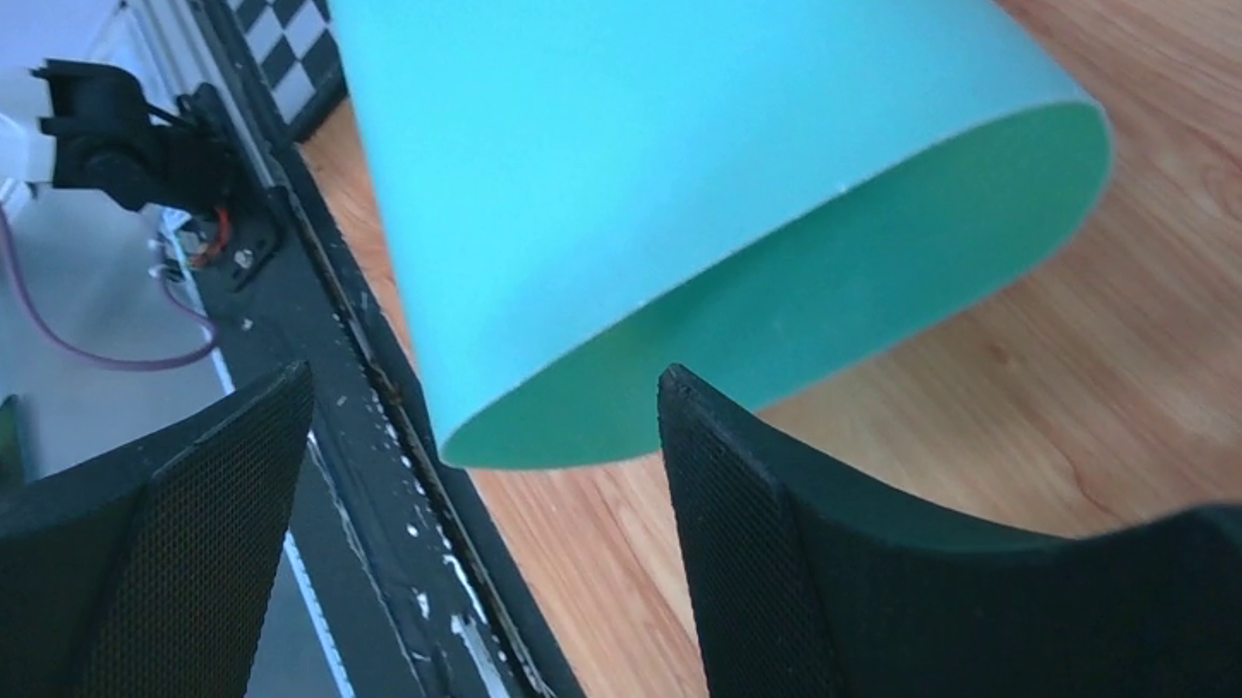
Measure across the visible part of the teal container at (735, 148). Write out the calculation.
True size ≈ 18.8 cm
Edges: (376, 191), (1024, 31)
Apparent size = √((1024 - 376)² + (191 - 31)²) = 667 px
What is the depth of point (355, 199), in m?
0.535
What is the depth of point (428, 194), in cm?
22.8
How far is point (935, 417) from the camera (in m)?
0.315
